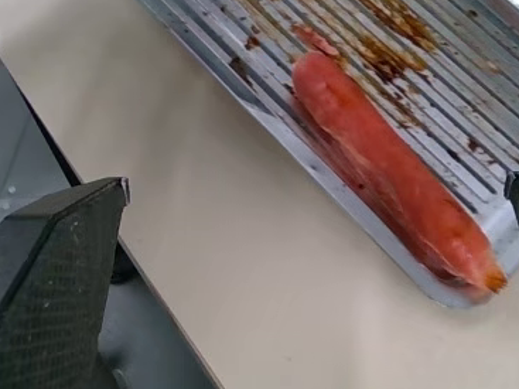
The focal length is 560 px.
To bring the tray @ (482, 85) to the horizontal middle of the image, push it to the left.
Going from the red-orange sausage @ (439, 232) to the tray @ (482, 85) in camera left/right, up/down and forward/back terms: 3.3 centimetres to the right, 5.8 centimetres up and 5.3 centimetres forward.
